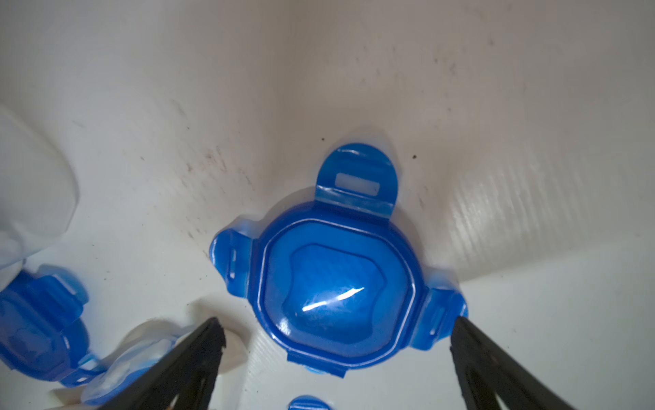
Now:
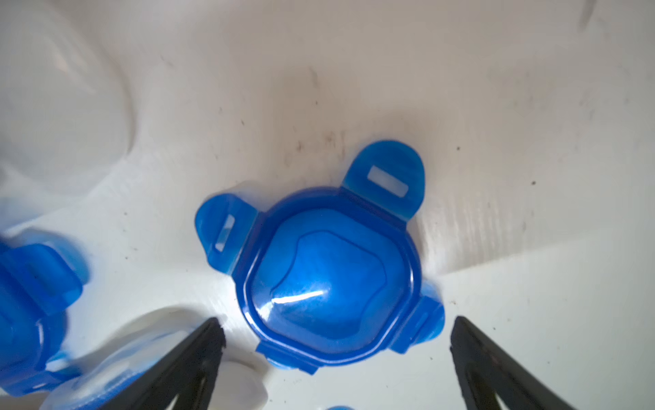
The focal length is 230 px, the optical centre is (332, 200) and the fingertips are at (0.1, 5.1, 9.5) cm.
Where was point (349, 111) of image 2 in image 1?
[217, 128]
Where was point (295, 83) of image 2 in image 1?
[168, 115]
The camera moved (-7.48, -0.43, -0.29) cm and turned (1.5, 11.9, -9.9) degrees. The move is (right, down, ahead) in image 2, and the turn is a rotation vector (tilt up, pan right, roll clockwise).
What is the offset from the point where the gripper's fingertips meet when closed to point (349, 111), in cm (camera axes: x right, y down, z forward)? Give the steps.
Match in image 1: (217, 128)
Lens distortion: small
With the camera's turn undone = (217, 128) rotated by (-1.5, -11.9, 9.9) degrees = (168, 100)
Parallax in x = 168 - 349 = -181 px
Pixels from centre = 168 - 332 = -164 px
Depth = (focal length * move right - pixels from centre * move ahead) / parallax = (230 * (-7.48) - (-164) * (-0.29)) / (-181) = (-1720.4 - 47.56) / (-181) = -1767.96 / (-181) = 9.8 cm
Right of the camera: about 0.7 cm
Down from the camera: about -3.5 cm
Offset = (right, down, depth) - fingertips = (0.7, -3.5, 9.8) - (0.1, 5.1, 9.5) = (0.6, -8.6, 0.3) cm
If I closed now, would that point be between the fingertips? no
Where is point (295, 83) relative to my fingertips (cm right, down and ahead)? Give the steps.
Match in image 1: (168, 115)
Lens distortion: small
With the camera's turn undone = (168, 115) rotated by (-1.5, -11.9, 9.9) degrees = (107, 70)
Parallax in x = 107 - 295 = -188 px
Pixels from centre = 107 - 332 = -225 px
Depth = (focal length * move right - pixels from centre * move ahead) / parallax = (230 * (-7.48) - (-225) * (-0.29)) / (-188) = (-1720.4 - 65.25) / (-188) = -1785.65 / (-188) = 9.5 cm
Right of the camera: about -1.5 cm
Down from the camera: about -4.5 cm
Offset = (right, down, depth) - fingertips = (-1.5, -4.5, 9.5) - (0.1, 5.1, 9.5) = (-1.6, -9.6, 0.0) cm
If I closed now, would that point be between the fingertips? no
